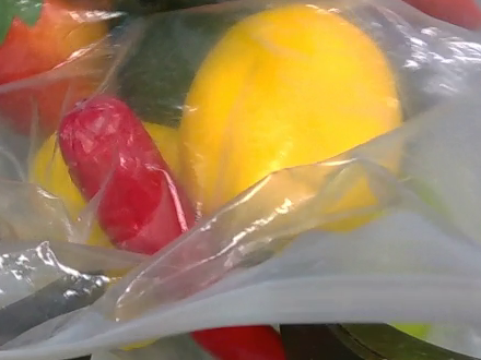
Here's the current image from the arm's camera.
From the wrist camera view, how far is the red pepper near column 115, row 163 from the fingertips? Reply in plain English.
That's about 1.8 inches.
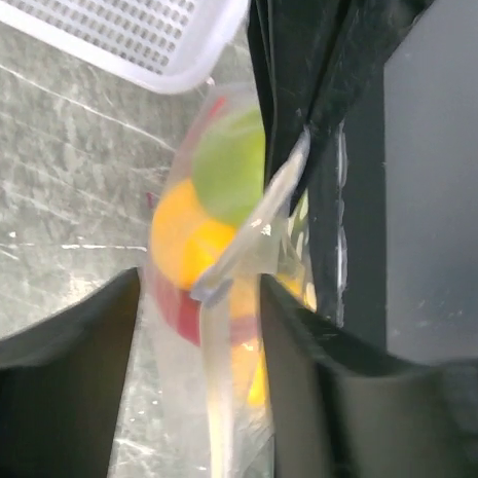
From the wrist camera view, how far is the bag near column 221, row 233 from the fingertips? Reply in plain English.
That's about 3.2 inches.
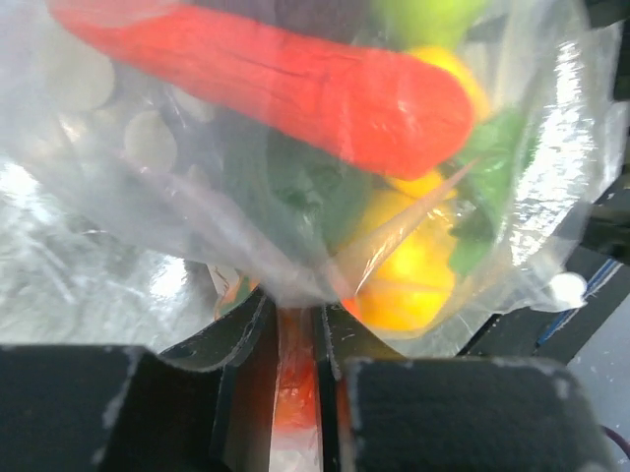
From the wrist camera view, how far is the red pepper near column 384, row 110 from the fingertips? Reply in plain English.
That's about 2.9 inches.
